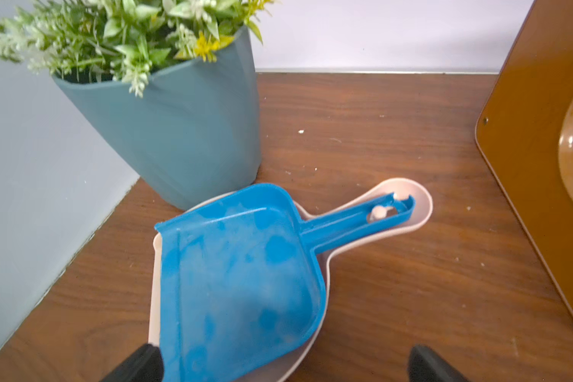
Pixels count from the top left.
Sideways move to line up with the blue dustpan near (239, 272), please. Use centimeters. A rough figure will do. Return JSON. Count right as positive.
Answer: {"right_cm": -3}
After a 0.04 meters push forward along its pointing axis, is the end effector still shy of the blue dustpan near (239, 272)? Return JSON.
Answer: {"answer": true}
